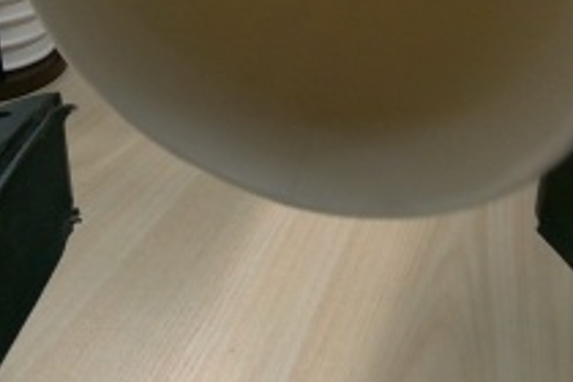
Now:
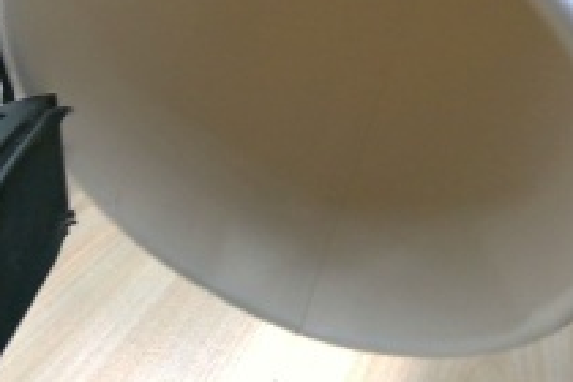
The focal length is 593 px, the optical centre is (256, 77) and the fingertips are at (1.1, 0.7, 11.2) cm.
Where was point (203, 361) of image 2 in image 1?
[160, 333]
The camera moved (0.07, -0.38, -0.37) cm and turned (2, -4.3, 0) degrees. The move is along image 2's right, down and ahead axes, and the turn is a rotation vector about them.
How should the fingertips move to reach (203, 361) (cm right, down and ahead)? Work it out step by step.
Match in image 1: (160, 333)
Lens distortion: small
Corrected for the turn = (160, 333) rotated by (-2, 4.3, 0) degrees = (204, 355)
Parallax in y = 355 - 361 = -6 px, too small to triangulate
Estimated depth ≈ 21.6 cm
Right of the camera = (x - centre x) * depth / focal length = (203 - 256) * 21.6 / 593 = -1.9 cm
Down from the camera = (y - centre y) * depth / focal length = (361 - 77) * 21.6 / 593 = 10.3 cm
From the fingertips = (right, down, depth) - fingertips = (-1.9, 10.3, 21.6) - (1.1, 0.7, 11.2) = (-3.0, 9.6, 10.4) cm
Between the fingers? no
